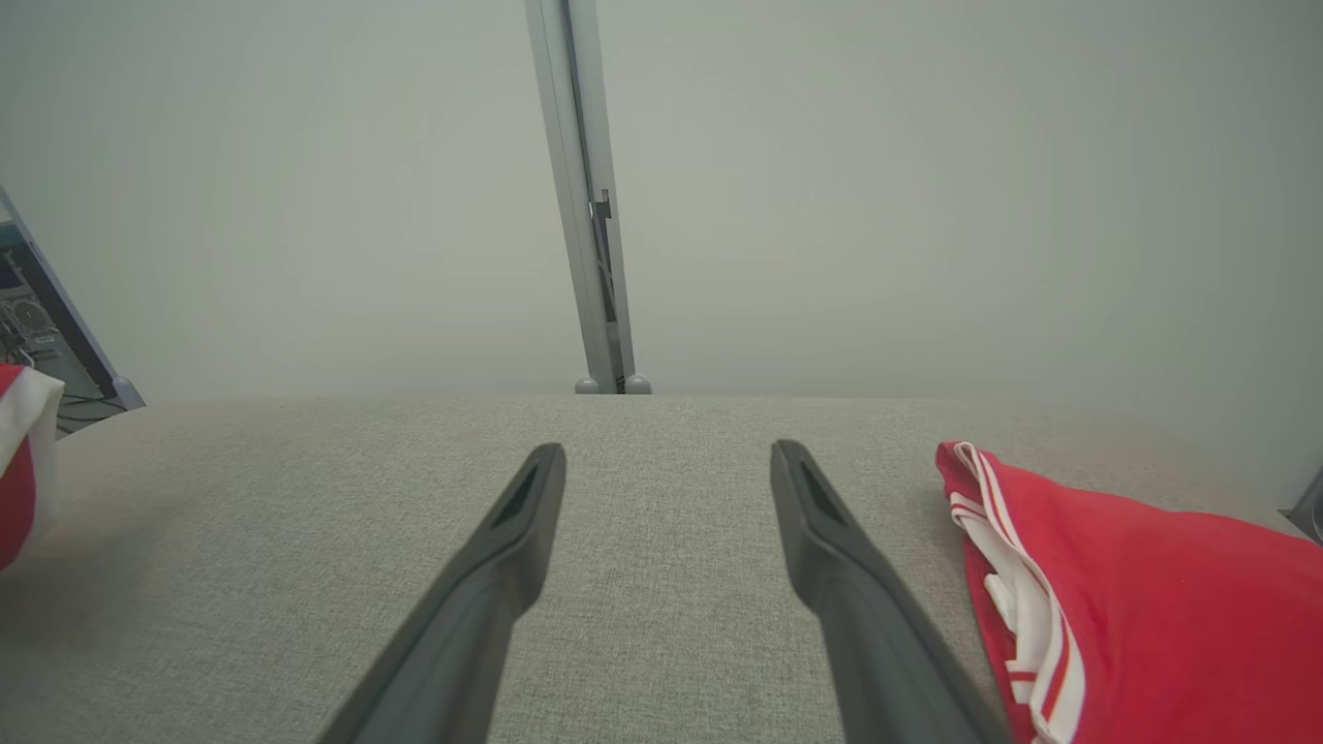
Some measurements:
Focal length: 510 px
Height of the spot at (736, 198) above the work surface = 127mm
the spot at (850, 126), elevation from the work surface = 198mm
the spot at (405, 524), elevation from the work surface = 0mm
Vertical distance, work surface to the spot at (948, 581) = 0mm
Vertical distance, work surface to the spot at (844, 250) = 63mm
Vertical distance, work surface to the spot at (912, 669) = 148mm
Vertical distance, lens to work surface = 204mm
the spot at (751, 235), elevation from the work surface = 84mm
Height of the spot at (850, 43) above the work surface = 275mm
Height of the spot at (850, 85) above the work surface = 237mm
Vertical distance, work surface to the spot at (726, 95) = 236mm
